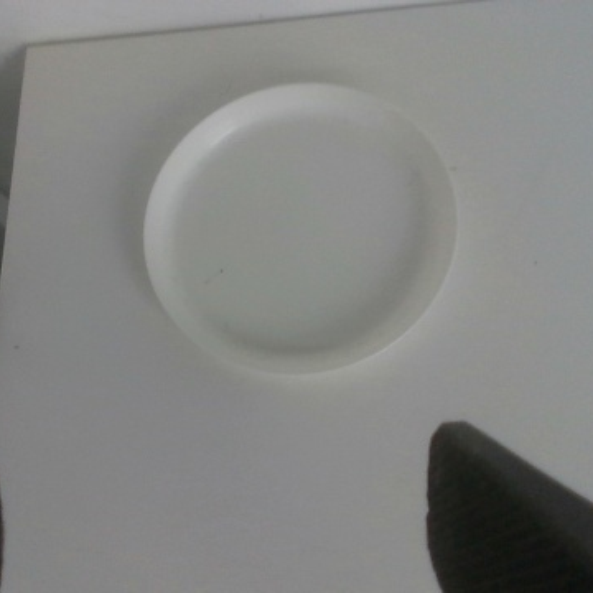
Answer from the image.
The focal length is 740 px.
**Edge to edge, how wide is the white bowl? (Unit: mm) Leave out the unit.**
188

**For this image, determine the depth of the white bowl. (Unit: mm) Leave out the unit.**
460

